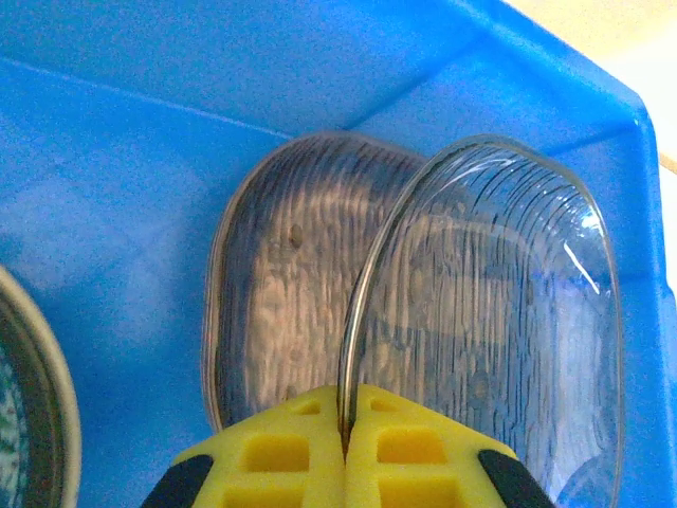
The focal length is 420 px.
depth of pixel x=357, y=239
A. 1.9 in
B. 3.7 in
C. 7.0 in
C.
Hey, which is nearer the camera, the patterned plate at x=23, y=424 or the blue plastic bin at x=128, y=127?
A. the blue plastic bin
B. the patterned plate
B.
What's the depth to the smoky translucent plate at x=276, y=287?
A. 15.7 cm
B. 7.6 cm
A.
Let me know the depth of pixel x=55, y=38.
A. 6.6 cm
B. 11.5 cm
B.
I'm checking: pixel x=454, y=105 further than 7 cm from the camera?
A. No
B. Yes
B.
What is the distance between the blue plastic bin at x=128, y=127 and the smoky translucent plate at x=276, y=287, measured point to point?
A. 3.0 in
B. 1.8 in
A.
